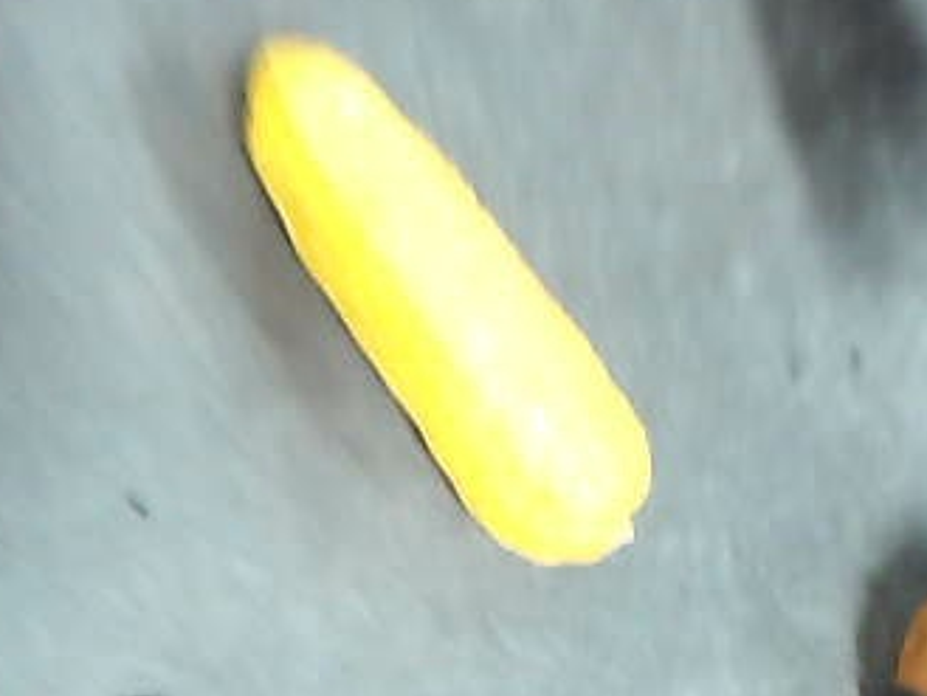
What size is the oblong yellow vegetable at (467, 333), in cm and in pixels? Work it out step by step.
True span: about 13.8 cm
Edge pixels: (272, 41), (611, 550)
Span in pixels = sqrt((611 - 272)^2 + (550 - 41)^2) = 612 px
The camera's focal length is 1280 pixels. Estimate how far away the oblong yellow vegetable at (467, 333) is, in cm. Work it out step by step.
Depth = focal length * true span / span in pixels = 1280 * 13.8 / 612 = 28.9 cm
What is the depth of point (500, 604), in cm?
31.4
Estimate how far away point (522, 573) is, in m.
0.318
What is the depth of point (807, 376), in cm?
37.3
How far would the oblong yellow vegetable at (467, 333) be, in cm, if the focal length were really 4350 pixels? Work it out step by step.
Depth = focal length * true span / span in pixels = 4350 * 13.8 / 612 = 98.1 cm
